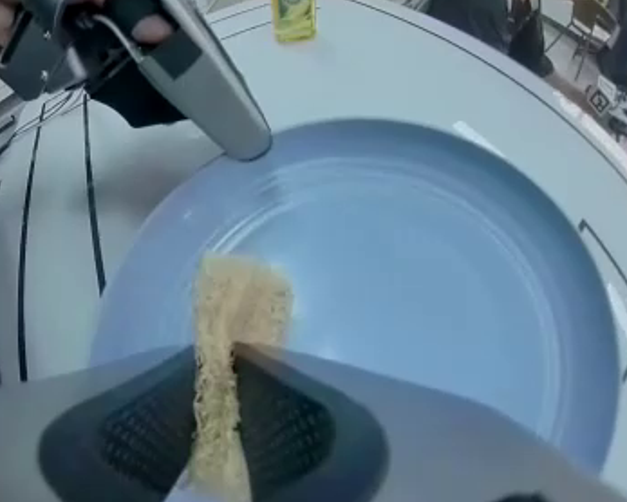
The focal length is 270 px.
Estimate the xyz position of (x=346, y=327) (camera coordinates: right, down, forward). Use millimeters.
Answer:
(17, 39, 145)

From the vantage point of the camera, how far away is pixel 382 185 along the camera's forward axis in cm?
17.2

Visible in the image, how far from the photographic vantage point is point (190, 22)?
8.1 cm

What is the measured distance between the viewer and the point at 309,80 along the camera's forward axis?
0.779 feet

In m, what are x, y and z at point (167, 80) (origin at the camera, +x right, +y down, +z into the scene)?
(-0.060, -0.075, 0.092)

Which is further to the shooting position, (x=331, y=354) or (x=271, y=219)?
(x=271, y=219)

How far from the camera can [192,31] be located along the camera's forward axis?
0.084 metres

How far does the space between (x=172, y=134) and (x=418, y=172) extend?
0.196 meters

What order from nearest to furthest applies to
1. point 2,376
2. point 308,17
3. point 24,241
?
point 2,376
point 24,241
point 308,17

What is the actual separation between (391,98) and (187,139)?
0.606ft

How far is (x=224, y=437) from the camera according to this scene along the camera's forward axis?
0.097m

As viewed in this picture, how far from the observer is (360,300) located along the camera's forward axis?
15.1 cm

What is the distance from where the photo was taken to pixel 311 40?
274 mm

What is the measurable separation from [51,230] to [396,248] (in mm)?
255

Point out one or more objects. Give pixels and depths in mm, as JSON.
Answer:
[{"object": "thin yellow sponge", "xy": [232, 325], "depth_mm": 104}]

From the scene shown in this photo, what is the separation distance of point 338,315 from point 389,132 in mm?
110

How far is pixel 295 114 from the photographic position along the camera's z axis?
0.214 metres

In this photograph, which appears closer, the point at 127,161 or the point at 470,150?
the point at 470,150
